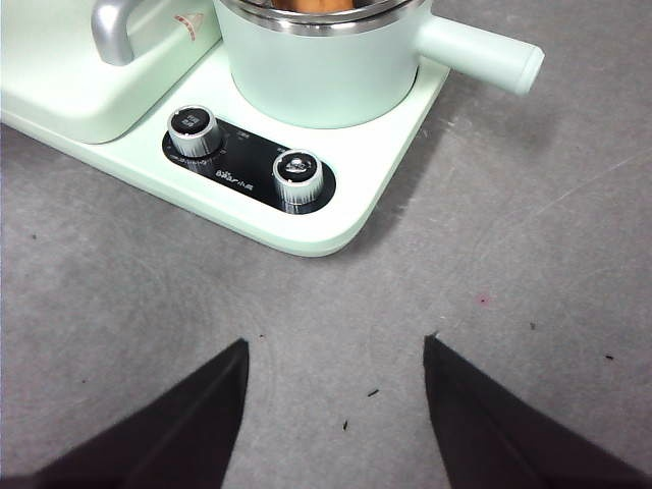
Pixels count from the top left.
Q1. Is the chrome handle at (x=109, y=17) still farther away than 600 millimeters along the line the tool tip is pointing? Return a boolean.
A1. false

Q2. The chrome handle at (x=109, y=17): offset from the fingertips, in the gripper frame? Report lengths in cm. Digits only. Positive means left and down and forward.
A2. [15.2, -10.1, 24.1]

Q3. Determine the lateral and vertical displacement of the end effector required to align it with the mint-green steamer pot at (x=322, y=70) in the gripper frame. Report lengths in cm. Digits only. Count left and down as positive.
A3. [0.8, -6.8]

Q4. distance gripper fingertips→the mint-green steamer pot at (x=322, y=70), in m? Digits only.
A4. 0.228

